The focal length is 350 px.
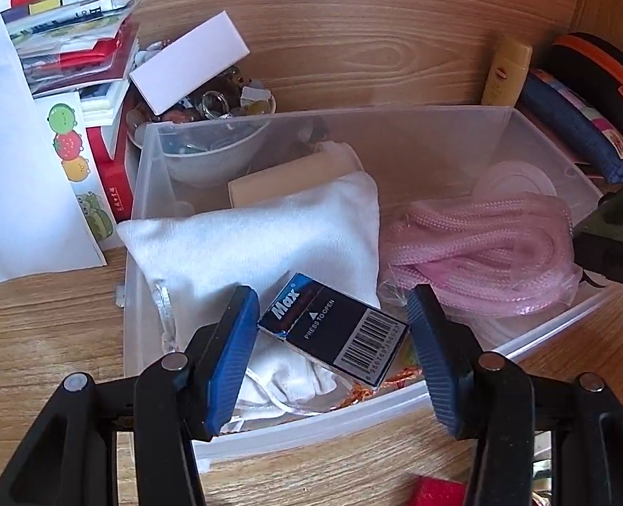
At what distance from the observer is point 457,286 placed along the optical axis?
6.12 inches

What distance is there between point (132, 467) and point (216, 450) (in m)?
0.094

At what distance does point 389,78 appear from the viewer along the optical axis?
0.314 metres

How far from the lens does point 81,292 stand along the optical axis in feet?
0.621

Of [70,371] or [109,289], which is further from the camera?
[109,289]

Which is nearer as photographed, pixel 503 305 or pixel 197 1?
pixel 503 305

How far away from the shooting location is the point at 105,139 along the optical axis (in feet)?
0.547

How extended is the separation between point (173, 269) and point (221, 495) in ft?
0.356

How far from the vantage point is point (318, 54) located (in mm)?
273

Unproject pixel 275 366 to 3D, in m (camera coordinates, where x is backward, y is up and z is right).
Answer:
(-0.131, -0.044, -0.014)

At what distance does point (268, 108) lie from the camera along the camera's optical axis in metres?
0.223

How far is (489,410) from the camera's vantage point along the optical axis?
0.063 meters

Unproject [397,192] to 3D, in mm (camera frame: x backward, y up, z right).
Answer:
(-253, 44, 64)

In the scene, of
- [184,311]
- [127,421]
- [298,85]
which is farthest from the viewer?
[298,85]

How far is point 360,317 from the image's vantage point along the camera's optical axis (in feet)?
0.386

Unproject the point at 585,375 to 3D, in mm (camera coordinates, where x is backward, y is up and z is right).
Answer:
(-63, -33, 65)

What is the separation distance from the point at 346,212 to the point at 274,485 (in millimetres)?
129

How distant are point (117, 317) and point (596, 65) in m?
0.485

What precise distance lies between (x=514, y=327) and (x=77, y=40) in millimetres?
252

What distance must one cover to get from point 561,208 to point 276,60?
0.802 ft

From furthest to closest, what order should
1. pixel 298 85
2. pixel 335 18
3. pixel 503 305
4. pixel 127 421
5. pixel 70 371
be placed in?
pixel 298 85 → pixel 335 18 → pixel 70 371 → pixel 503 305 → pixel 127 421

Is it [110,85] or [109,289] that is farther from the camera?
[109,289]

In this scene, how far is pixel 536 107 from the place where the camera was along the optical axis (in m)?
0.300
